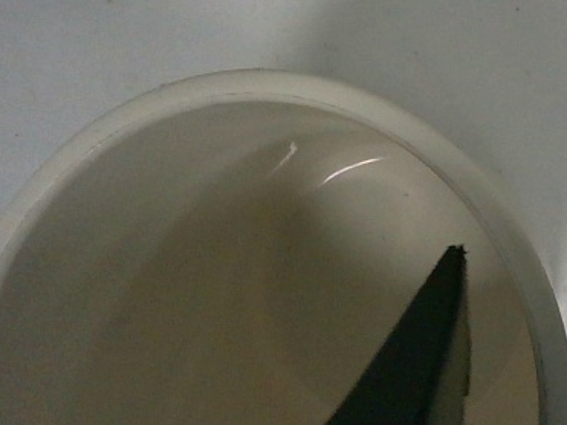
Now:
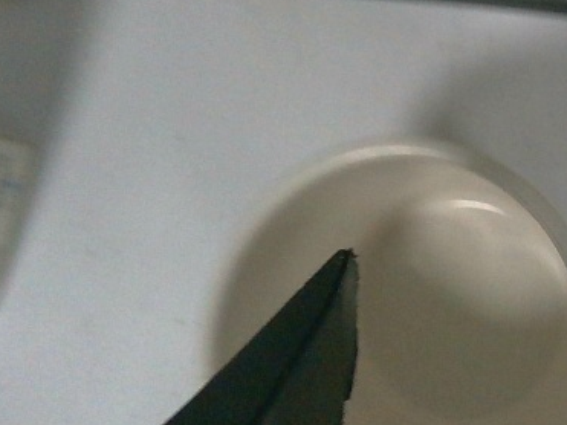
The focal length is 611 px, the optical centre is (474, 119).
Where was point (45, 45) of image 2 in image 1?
out of view
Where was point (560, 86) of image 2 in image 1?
[14, 42]
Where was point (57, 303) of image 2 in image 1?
out of view
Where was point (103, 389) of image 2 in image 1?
out of view
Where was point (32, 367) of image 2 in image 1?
out of view
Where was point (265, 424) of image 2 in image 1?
on the gripper
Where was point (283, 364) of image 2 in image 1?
on the gripper
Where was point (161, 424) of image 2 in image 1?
on the gripper
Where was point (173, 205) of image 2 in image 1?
out of view
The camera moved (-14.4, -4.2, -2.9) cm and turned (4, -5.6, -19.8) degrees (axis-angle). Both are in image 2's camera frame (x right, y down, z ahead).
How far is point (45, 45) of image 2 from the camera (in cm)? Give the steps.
Match in image 1: out of view, so can't triangulate
Depth ~ 28.1 cm
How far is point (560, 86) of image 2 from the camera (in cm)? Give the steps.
Match in image 1: (14, 42)
Lens distortion: too large to triangulate
Depth ~ 23.3 cm
